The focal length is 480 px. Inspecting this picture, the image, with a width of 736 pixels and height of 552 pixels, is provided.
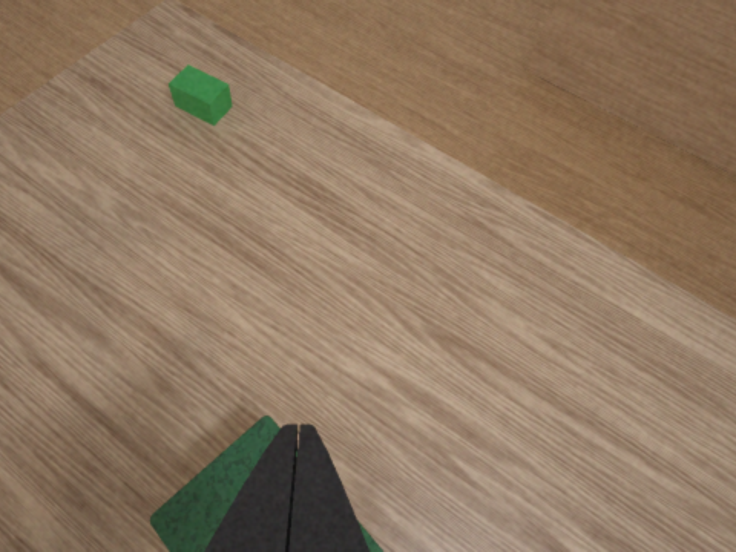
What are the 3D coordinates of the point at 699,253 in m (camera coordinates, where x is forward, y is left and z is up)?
(1.432, -0.927, 0.063)

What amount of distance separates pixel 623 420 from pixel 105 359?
322mm

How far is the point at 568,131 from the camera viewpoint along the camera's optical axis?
158.1 cm

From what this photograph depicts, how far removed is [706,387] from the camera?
12.96 inches

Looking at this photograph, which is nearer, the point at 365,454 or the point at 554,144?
the point at 365,454

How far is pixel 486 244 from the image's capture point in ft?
1.167

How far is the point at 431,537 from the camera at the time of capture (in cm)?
26.7

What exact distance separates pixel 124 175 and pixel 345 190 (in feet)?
0.538

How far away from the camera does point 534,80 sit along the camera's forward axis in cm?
166.6

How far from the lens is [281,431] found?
13.3cm

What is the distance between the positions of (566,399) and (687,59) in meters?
1.488

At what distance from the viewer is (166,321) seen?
0.299 metres

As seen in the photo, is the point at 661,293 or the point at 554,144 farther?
the point at 554,144

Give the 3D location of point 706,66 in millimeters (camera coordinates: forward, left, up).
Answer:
(1394, -919, 573)

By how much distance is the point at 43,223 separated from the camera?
31.6 centimetres

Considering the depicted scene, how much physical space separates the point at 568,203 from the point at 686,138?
46.6 centimetres

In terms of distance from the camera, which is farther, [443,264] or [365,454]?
[443,264]
